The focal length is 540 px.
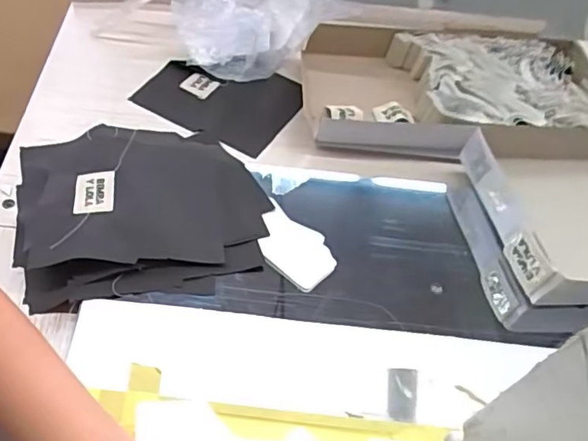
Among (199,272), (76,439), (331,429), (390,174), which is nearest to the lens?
(76,439)

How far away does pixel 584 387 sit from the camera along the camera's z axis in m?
0.190

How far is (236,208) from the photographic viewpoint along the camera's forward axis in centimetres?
49.5

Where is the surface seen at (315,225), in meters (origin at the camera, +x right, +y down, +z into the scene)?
(0.016, 0.007, 0.506)

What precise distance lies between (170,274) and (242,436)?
14.5cm

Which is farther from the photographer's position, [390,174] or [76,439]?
[390,174]

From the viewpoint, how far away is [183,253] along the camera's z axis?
442 millimetres

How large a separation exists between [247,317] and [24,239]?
20.3 cm

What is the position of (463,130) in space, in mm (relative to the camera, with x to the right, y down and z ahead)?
(166, -88, 613)

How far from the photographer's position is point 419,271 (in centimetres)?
49.5

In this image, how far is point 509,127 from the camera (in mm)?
616

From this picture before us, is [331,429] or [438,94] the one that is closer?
[331,429]

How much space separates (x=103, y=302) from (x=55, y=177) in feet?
0.470

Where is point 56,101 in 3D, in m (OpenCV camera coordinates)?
(-0.257, -0.129, 0.557)

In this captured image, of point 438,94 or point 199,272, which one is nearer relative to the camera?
point 199,272

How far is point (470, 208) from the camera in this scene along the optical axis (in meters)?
0.575

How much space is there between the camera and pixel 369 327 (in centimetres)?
44.7

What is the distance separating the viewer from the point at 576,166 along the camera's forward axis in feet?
2.108

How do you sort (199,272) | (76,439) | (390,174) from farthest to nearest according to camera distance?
(390,174), (199,272), (76,439)

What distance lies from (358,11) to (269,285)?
44.0cm

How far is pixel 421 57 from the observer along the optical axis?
704 millimetres

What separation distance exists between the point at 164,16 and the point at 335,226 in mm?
388

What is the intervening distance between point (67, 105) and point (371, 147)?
12.87 inches
